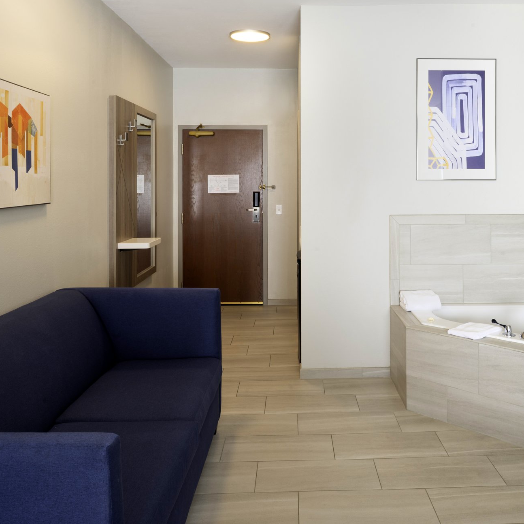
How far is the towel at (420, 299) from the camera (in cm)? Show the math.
Endpoints: (399, 301), (440, 300)
Real size ≈ 29.2 cm
Apparent size = √((440 − 399)² + (301 − 300)²) = 41 px
Focal length ≈ 550 px
Depth = focal length × real size ÷ apparent size = 550 × 29.2 ÷ 41 = 391.7 cm
